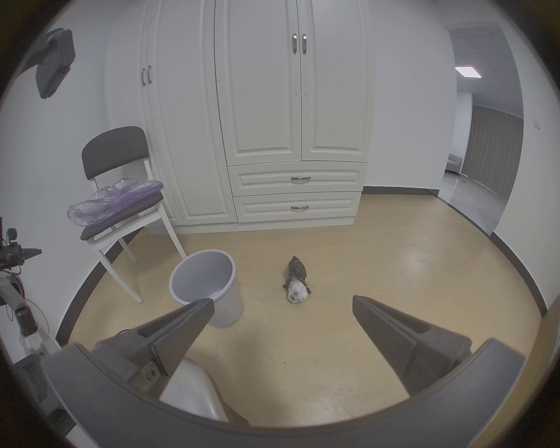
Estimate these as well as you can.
Q1. depth from camera for pixel (184, 234)
In cm, please. Round it.
A1. About 102 centimetres

Q2. please estimate depth for pixel (362, 220)
In cm, please. Round it.
A2. About 108 centimetres

Q3. Pixel (250, 168) is how far from the camera, in cm? Round it.
A3. About 77 centimetres

Q4. How much distance separates the camera from pixel (286, 182), in cm? Round it.
A4. About 83 centimetres

Q5. how far away is pixel (286, 182) from pixel (250, 168)
In cm, please. Round it.
A5. About 21 centimetres

Q6. Tell me if pixel (392, 117) is farther away than pixel (261, 199).
A6. Yes

Q7. Give an estimate of the distance between pixel (362, 220) and pixel (392, 117). In cm, please. Round it.
A7. About 107 centimetres

